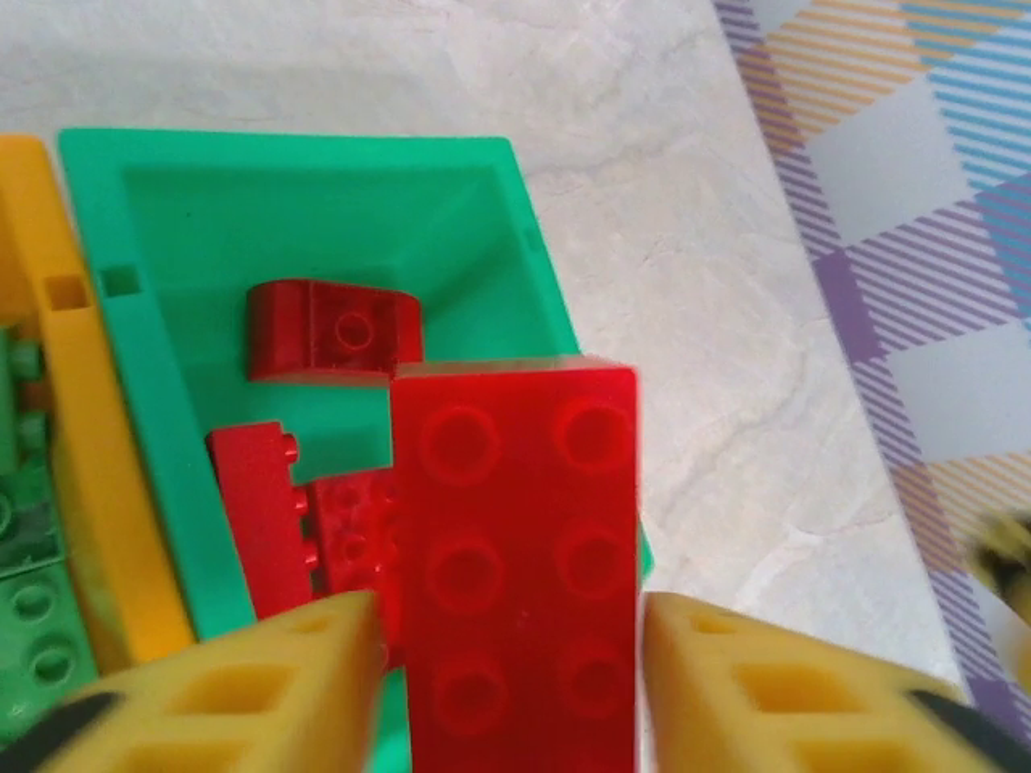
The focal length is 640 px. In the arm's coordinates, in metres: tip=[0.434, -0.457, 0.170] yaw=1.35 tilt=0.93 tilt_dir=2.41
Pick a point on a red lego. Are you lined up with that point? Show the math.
Red lego: pixel (513, 451)
Spot straight below the gripper: (511, 627)
Gap right in the image: about -0.013 m
Gap up in the image: about 0.022 m
Image right, in the arm's axes = (cos(yaw), sin(yaw)) = (cos(1.35), sin(1.35)) = (0.219, 0.976)
Image up, in the arm's axes = (-sin(yaw), cos(yaw)) = (-0.976, 0.219)
Move = gap right * image right + gap up * image up = -0.013 * (0.219, 0.976) + 0.022 * (-0.976, 0.219) = (-0.024, -0.008) m
New position = tip + move = (0.434, -0.457) + (-0.024, -0.008) = (0.410, -0.465) m
Distance to move = sqrt((-0.024)^2 + (-0.008)^2) = 0.025 m
Lined up (within 0.02 m)? 0.025 >= 0.02, so no
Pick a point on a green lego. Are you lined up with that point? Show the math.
Green lego: pixel (44, 644)
Spot straight below the gripper: (511, 627)
Gap right in the image: about -0.059 m
Gap up in the image: about -0.006 m
Image right, in the arm's axes = (cos(yaw), sin(yaw)) = (cos(1.35), sin(1.35)) = (0.219, 0.976)
Image up, in the arm's axes = (-sin(yaw), cos(yaw)) = (-0.976, 0.219)
Move = gap right * image right + gap up * image up = -0.059 * (0.219, 0.976) + (-0.006) * (-0.976, 0.219) = (-0.007, -0.059) m
New position = tip + move = (0.434, -0.457) + (-0.007, -0.059) = (0.427, -0.516) m
Distance to move = sqrt((-0.007)^2 + (-0.059)^2) = 0.059 m
Lined up (within 0.02 m)? 0.059 >= 0.02, so no
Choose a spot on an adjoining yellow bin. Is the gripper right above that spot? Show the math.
Adjoining yellow bin: pixel (131, 604)
Spot straight below the gripper: (511, 627)
Gap right in the image: about -0.046 m
Gap up in the image: about 0.003 m
Image right, in the arm's axes = (cos(yaw), sin(yaw)) = (cos(1.35), sin(1.35)) = (0.219, 0.976)
Image up, in the arm's axes = (-sin(yaw), cos(yaw)) = (-0.976, 0.219)
Move = gap right * image right + gap up * image up = -0.046 * (0.219, 0.976) + 0.003 * (-0.976, 0.219) = (-0.013, -0.044) m
New position = tip + move = (0.434, -0.457) + (-0.013, -0.044) = (0.421, -0.501) m
Distance to move = sqrt((-0.013)^2 + (-0.044)^2) = 0.046 m
Lined up (within 0.02 m)? 0.046 >= 0.02, so no
